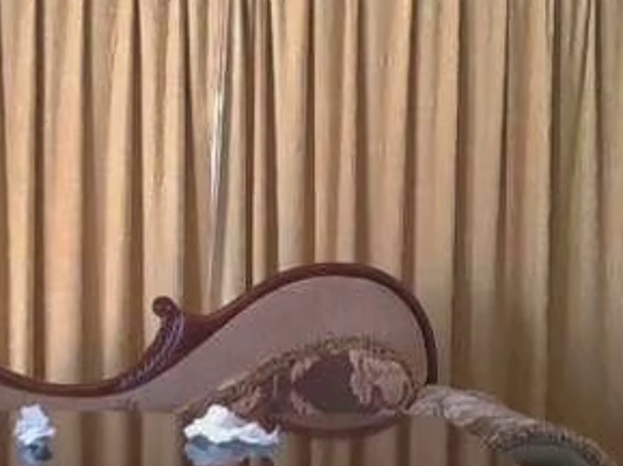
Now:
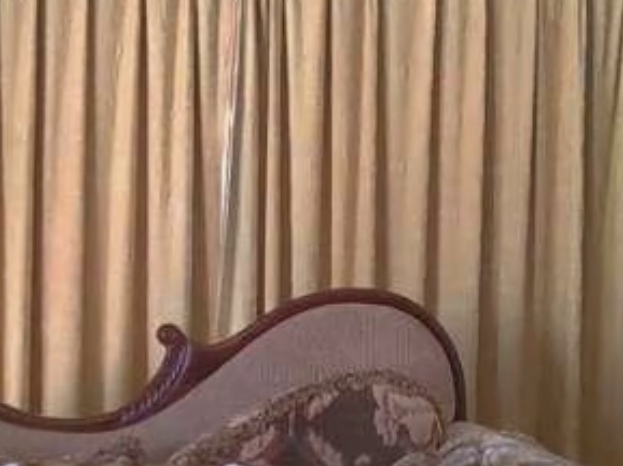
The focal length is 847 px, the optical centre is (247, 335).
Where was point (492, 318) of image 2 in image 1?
[466, 289]
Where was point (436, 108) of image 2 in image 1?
[413, 93]
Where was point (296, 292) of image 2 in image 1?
[282, 266]
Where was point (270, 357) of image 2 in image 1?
[257, 326]
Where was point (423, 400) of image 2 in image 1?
[396, 364]
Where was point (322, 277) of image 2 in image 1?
[306, 252]
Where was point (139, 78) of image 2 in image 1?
[133, 66]
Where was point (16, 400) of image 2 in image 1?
[22, 368]
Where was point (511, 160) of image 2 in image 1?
[484, 141]
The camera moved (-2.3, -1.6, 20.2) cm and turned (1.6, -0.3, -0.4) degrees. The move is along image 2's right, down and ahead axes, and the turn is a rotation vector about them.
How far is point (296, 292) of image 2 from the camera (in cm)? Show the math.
Match in image 1: (282, 266)
Lens distortion: small
Without the rotation = (282, 266) rotated by (-1.6, 0.3, 0.4) degrees = (287, 290)
Shift in x = 287 - 296 = -9 px, too small to triangulate
Depth by eye: about 283.7 cm
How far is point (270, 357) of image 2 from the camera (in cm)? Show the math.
Match in image 1: (257, 326)
Lens distortion: small
Without the rotation = (257, 326) rotated by (-1.6, 0.3, 0.4) degrees = (261, 350)
Shift in x = 261 - 270 = -9 px, too small to triangulate
Depth by eye: about 226.6 cm
